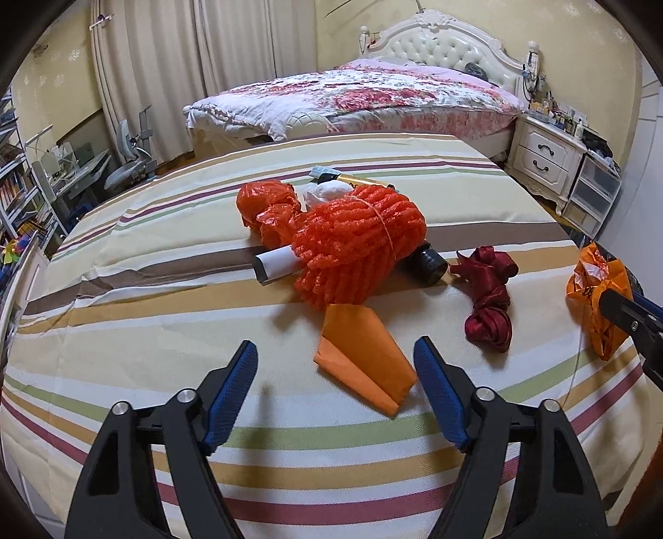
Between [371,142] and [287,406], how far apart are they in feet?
1.122

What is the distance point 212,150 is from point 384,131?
57.20 inches

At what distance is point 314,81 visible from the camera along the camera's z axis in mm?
953

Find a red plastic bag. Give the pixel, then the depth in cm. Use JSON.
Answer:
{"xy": [265, 207], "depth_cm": 16.7}

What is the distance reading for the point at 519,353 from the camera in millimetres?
119

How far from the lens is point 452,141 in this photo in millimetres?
336

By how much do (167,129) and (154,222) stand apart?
2592 millimetres

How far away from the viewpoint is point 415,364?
4.38 inches

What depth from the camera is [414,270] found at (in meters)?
0.159

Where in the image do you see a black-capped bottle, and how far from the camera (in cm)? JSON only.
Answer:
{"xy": [428, 265], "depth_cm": 15.0}

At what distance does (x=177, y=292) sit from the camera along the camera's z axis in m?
0.168

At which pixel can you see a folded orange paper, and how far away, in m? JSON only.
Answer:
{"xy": [364, 361], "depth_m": 0.118}

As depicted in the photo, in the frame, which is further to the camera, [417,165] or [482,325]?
[417,165]

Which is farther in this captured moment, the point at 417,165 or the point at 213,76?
the point at 213,76

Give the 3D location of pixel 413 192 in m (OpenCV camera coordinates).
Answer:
(0.077, -0.085, 0.232)

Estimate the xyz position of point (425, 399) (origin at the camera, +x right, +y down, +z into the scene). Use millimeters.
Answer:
(45, 61, 112)

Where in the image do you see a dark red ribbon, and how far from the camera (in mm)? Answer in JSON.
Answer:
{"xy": [488, 298], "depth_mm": 125}

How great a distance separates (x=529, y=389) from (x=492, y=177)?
0.836 feet

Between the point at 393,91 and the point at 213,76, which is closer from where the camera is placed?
the point at 393,91

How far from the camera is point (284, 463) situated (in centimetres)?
9.5

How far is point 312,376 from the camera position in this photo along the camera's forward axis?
125mm
